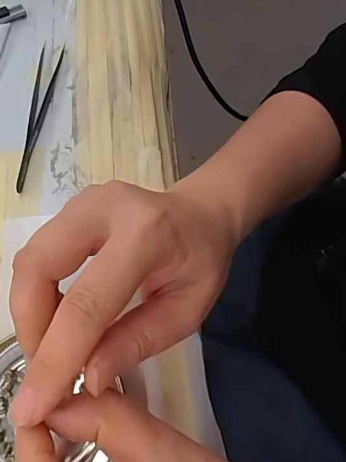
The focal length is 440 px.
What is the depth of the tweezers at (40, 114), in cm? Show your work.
Opposite edges: (64, 47), (19, 194)
Real size across the line of sight: about 10.7 cm
Apparent size = sqrt((64 - 19)^2 + (194 - 47)^2) = 154 px
Distance from the camera = focal length * real size / apparent size = 440 * 10.7 / 154 = 30.6 cm
